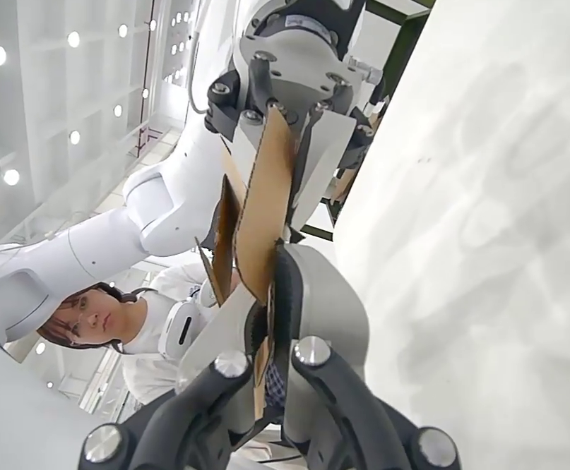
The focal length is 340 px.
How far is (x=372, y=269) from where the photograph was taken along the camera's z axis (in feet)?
1.591

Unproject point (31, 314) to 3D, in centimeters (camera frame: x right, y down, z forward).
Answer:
(-37.4, 11.4, 47.7)

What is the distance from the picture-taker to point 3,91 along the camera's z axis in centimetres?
365.9

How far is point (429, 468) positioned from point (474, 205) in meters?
0.298

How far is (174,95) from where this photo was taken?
6.114 metres

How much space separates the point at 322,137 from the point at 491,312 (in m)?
0.205

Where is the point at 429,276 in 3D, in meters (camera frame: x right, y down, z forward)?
(0.151, 0.042, 0.347)

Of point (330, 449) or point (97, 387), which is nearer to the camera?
point (330, 449)

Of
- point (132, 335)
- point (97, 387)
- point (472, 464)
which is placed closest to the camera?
point (472, 464)

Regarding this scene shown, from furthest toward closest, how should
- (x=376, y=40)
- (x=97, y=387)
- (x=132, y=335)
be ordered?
(x=97, y=387) > (x=376, y=40) > (x=132, y=335)

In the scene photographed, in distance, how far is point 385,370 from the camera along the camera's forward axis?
1.269ft

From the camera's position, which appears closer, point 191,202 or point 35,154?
point 191,202

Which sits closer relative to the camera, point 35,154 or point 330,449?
point 330,449

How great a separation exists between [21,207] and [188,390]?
5.316 metres

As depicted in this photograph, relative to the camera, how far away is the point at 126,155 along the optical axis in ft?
19.443

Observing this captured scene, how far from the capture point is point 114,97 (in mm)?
5360

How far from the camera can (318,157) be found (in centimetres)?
14.8

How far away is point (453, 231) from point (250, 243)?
0.917 feet

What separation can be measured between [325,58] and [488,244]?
200 mm

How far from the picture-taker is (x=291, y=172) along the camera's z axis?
143mm

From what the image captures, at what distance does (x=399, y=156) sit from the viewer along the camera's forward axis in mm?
489

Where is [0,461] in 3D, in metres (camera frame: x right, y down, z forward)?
(-0.279, 0.219, 0.291)

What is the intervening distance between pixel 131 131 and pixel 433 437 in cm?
674.6
